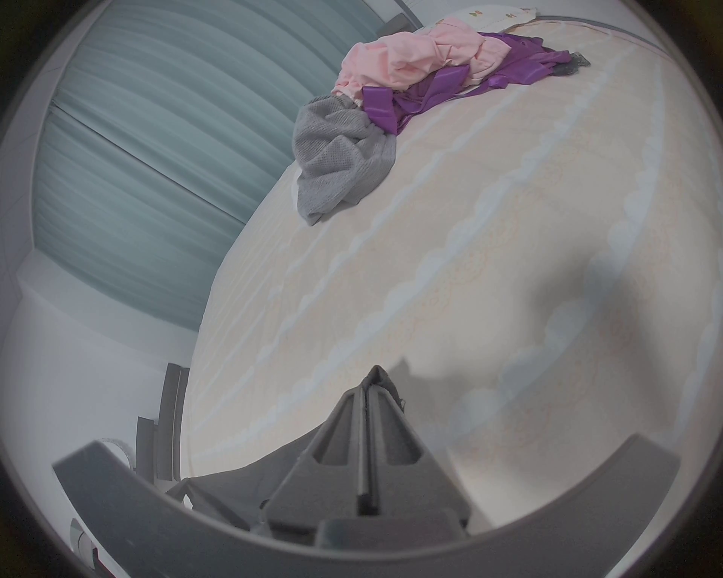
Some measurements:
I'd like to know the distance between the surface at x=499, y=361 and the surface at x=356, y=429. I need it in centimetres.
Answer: 6.8 cm
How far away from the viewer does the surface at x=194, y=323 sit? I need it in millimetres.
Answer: 1775 mm
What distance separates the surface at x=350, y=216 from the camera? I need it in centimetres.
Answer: 20.7 cm
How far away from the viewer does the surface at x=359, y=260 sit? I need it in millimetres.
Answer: 165 mm
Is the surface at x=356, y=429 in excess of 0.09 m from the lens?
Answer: no
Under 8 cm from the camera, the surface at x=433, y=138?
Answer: no
